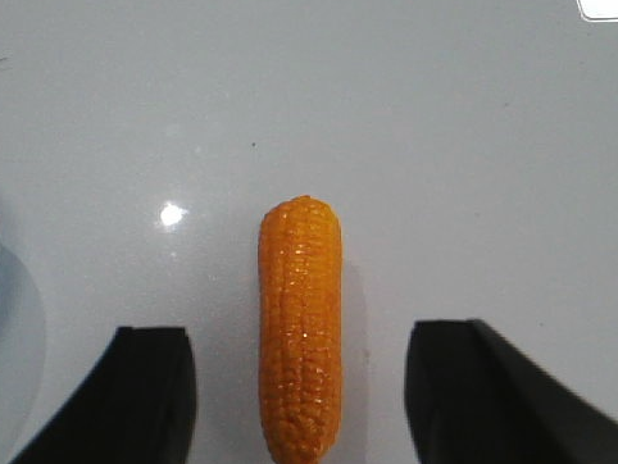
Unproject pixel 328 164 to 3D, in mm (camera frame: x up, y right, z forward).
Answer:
(42, 12, 389)

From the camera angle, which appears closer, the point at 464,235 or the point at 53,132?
the point at 464,235

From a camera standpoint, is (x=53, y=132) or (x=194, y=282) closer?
(x=194, y=282)

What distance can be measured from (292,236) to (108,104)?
0.18 meters

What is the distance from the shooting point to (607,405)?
32.0 centimetres

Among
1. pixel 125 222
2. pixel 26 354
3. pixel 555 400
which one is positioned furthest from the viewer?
pixel 125 222

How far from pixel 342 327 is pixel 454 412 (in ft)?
0.82

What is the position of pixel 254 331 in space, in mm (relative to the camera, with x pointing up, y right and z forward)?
(-53, -29, 341)

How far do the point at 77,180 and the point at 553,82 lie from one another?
0.31 m

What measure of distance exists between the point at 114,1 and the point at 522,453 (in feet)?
1.51

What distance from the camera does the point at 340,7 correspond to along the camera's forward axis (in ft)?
1.49

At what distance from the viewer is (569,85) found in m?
0.41

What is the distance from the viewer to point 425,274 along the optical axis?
0.35m

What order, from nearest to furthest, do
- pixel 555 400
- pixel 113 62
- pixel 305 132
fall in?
1. pixel 555 400
2. pixel 305 132
3. pixel 113 62

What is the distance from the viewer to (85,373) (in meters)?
0.33

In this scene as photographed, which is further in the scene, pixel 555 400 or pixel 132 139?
pixel 132 139

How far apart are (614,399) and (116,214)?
286 mm

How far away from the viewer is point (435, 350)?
106mm

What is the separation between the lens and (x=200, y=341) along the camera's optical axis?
339 millimetres

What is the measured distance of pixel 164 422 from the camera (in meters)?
0.09

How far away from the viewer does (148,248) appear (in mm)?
366

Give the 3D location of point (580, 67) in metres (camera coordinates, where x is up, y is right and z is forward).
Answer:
(0.108, 0.178, 0.420)

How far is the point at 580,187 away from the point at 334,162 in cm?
14.4
